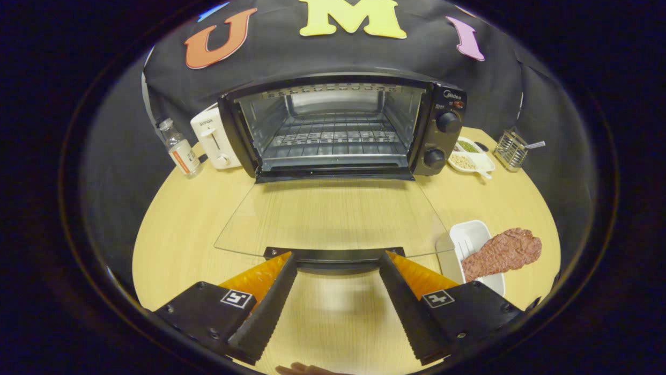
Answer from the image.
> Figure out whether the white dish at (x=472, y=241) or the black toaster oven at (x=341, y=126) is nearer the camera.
white dish
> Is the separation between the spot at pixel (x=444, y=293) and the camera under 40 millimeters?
No
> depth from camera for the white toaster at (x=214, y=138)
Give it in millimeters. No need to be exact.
276
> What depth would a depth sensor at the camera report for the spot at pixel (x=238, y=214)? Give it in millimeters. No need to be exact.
262
